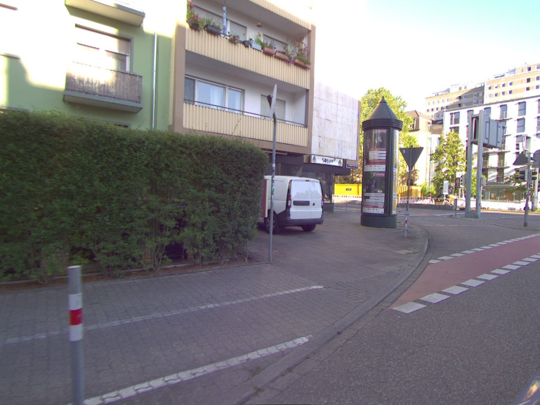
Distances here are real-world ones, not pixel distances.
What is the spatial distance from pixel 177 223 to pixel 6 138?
2.92 metres

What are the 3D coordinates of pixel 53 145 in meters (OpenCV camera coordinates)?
(-3.04, -0.77, 4.86)

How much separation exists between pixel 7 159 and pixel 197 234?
2918 millimetres

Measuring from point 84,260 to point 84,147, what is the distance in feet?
7.50

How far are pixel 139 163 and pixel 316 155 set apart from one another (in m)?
16.4

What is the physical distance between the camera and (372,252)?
326 inches

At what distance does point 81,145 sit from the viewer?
5.00m

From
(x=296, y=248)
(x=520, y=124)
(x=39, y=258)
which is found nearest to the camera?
(x=39, y=258)

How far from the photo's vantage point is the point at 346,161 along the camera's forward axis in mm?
22570

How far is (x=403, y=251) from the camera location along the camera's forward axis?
28.4 feet

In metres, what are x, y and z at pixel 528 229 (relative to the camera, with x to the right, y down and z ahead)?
(11.80, 1.19, 14.79)

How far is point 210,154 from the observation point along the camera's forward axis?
6.09 meters

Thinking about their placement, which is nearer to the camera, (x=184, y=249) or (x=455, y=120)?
(x=184, y=249)

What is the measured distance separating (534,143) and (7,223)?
3655 cm

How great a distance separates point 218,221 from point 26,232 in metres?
2.93

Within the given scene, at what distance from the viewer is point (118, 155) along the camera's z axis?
5.29 metres

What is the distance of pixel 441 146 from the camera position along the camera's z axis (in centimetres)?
5445

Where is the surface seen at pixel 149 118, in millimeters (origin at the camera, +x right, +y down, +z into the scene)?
(-4446, -2995, 12595)

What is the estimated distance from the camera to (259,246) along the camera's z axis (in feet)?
27.5

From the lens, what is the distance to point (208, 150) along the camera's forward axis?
239 inches

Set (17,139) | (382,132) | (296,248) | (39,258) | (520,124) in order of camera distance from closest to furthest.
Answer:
(17,139) < (39,258) < (296,248) < (382,132) < (520,124)

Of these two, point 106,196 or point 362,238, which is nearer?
point 106,196

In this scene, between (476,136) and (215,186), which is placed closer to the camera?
(215,186)
